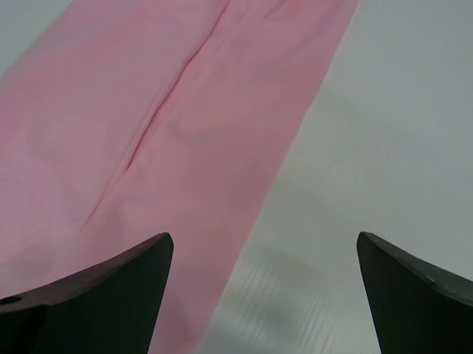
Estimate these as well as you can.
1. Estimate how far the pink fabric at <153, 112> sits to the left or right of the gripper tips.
left by 3.5 in
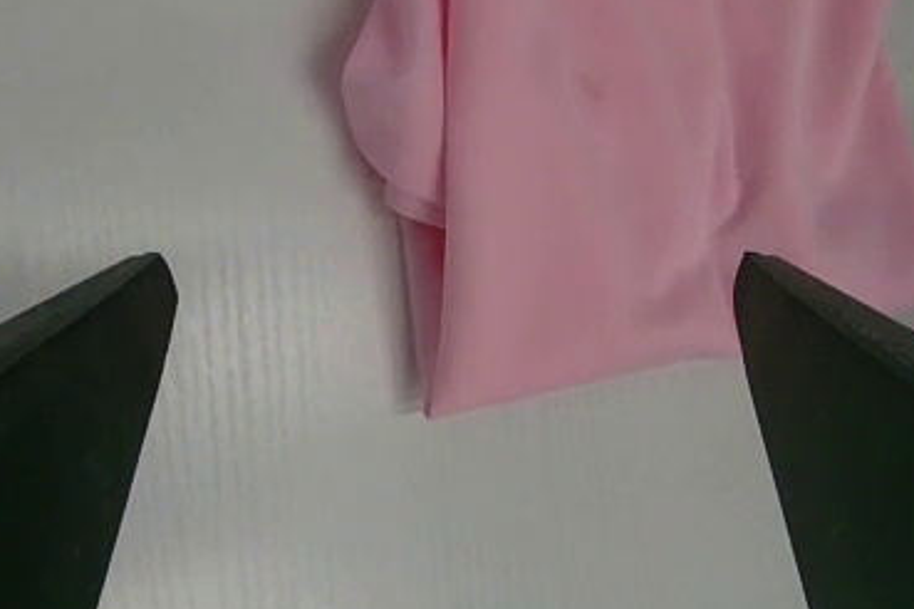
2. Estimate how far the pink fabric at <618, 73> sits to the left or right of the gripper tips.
right by 2.3 in
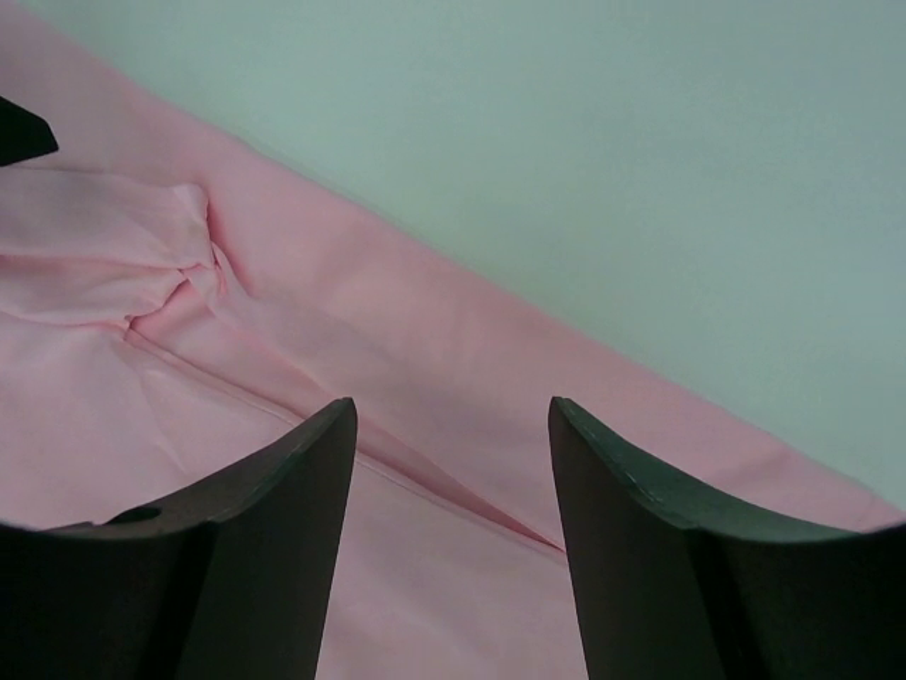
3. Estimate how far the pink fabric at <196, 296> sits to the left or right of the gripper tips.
left by 5.5 in
